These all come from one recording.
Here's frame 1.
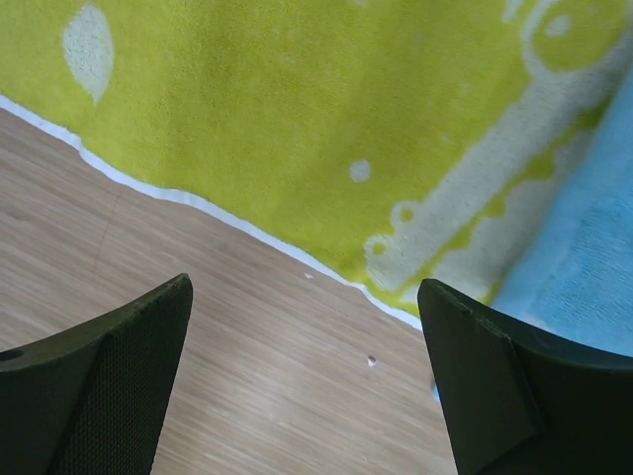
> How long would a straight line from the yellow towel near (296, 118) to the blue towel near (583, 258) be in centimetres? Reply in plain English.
The yellow towel near (296, 118) and the blue towel near (583, 258) sit about 12.7 cm from each other.
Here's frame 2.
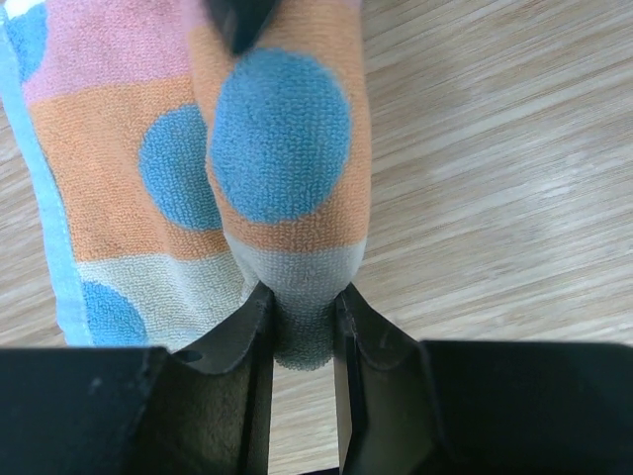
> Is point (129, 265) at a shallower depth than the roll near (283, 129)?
no
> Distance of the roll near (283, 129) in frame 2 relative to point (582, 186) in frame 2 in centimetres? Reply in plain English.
From point (582, 186) in frame 2 to the roll near (283, 129) in frame 2 it is 11.1 cm.
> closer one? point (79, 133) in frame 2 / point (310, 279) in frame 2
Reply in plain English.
Of point (79, 133) in frame 2 and point (310, 279) in frame 2, the lower depth value goes to point (310, 279) in frame 2.
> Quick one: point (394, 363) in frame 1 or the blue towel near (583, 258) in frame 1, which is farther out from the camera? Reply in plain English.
Given the blue towel near (583, 258) in frame 1 and point (394, 363) in frame 1, the farther one from the lens is point (394, 363) in frame 1.
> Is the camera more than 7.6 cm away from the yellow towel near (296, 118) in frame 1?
yes
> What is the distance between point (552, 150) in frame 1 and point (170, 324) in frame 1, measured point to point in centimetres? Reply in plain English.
The 3D distance between point (552, 150) in frame 1 and point (170, 324) in frame 1 comes to 15.7 cm.
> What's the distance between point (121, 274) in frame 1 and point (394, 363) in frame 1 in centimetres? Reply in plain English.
The direct distance between point (121, 274) in frame 1 and point (394, 363) in frame 1 works out to 16.4 cm.
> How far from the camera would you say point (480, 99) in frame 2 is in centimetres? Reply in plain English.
The distance from the camera to point (480, 99) in frame 2 is 13.5 cm.
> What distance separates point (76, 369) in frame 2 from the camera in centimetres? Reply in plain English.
The distance between the camera and point (76, 369) in frame 2 comes out to 3.3 cm.
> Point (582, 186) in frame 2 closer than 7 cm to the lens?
no
